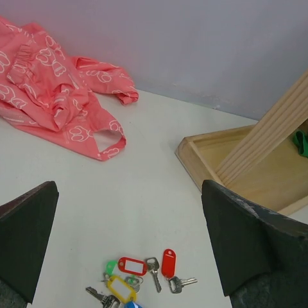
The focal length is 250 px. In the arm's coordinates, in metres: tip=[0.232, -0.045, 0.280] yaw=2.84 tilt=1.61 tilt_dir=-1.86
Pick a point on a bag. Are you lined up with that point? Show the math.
Bag: pixel (33, 84)
Going straight down, the gripper lands at: (72, 294)
Error right in the picture ≈ -0.139 m
Error up in the picture ≈ 0.352 m
Picture right, in the arm's axes = (cos(yaw), sin(yaw)) = (cos(2.84), sin(2.84)) = (-0.955, 0.297)
Picture up, in the arm's axes = (-sin(yaw), cos(yaw)) = (-0.297, -0.955)
Move = error right × picture right + error up × picture up = -0.139 × (-0.955, 0.297) + 0.352 × (-0.297, -0.955) = (0.028, -0.377) m
New position = tip + move = (0.232, -0.045) + (0.028, -0.377) = (0.260, -0.422) m
Length of the move = √(0.028² + (-0.377)²) = 0.378 m
Lined up (within 0.02 m)? 0.378 ≥ 0.02, so no
